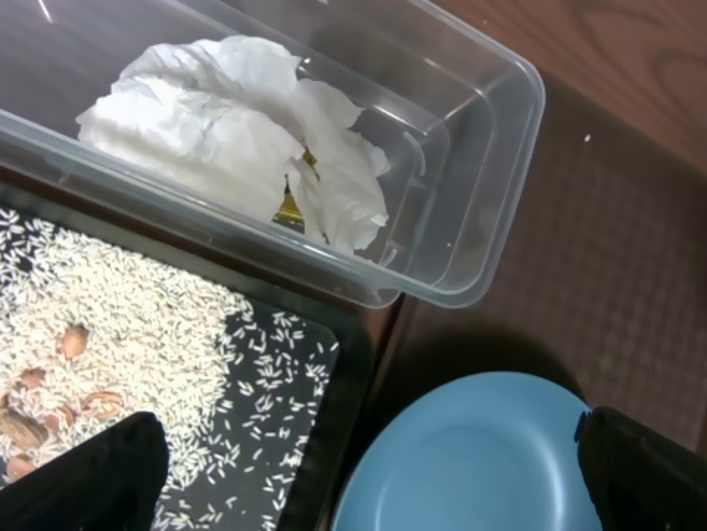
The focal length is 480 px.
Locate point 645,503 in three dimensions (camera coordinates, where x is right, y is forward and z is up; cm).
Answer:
(4.5, 7.2, -3.7)

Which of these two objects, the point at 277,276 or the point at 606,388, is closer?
the point at 277,276

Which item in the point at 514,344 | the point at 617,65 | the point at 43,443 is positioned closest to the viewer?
the point at 43,443

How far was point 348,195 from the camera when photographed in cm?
26.1

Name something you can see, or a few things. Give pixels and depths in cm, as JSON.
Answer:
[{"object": "yellow-green wrapper", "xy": [292, 207], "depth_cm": 24.9}, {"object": "large deep-blue bowl", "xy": [485, 457], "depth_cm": 31.8}, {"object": "black tray", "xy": [321, 368], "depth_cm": 29.7}]

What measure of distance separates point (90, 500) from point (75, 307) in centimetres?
21.6

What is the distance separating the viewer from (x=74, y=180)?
263mm

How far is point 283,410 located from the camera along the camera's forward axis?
288 mm

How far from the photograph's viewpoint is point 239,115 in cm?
22.6

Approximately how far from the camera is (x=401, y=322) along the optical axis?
1.031ft

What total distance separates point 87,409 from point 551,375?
0.299 metres

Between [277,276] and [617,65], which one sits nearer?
[277,276]

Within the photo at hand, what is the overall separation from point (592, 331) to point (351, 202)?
22.4 centimetres

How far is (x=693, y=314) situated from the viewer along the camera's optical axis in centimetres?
38.8

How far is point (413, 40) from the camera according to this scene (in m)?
0.248

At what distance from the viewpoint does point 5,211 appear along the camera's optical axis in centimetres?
25.5

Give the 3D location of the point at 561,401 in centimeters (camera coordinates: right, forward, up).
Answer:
(13.5, 30.5, -8.8)

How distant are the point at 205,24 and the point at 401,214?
0.552 feet
